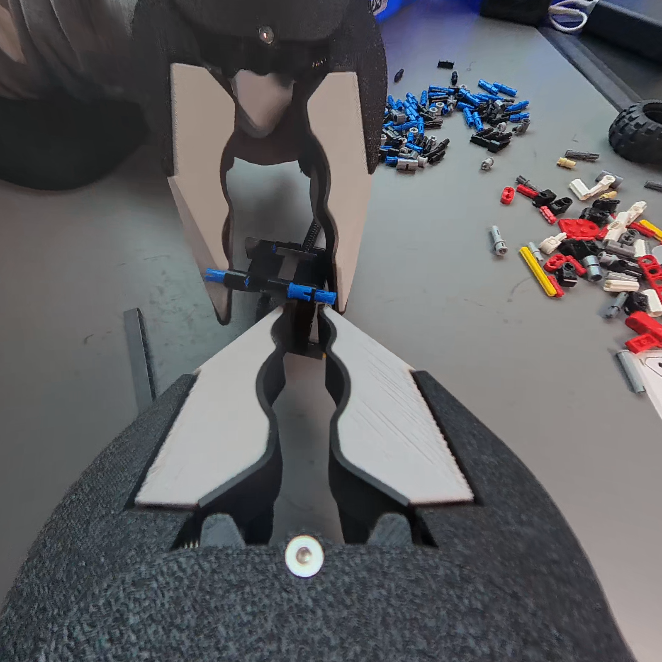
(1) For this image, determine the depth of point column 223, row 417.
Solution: 7.9cm
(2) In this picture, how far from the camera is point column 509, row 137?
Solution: 30.4cm
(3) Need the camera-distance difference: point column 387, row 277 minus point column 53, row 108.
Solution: -4.7cm
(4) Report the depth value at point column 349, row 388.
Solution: 9.3cm
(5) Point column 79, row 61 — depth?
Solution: 22.5cm
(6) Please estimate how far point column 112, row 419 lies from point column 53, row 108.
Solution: 28.2cm
